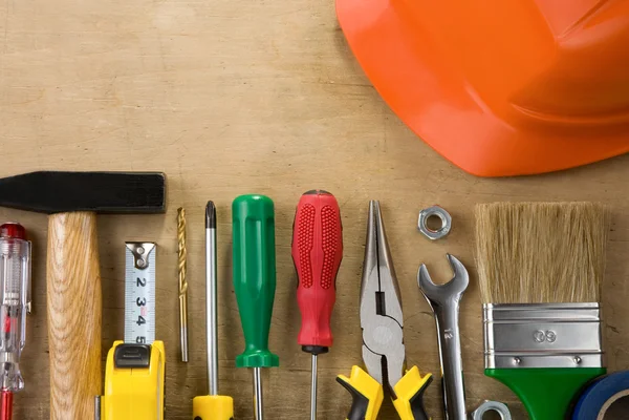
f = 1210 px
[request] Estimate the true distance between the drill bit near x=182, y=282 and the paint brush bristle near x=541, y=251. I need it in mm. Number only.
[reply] 188
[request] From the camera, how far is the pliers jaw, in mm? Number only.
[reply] 633
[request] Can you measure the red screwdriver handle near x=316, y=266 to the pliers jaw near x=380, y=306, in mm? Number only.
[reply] 43
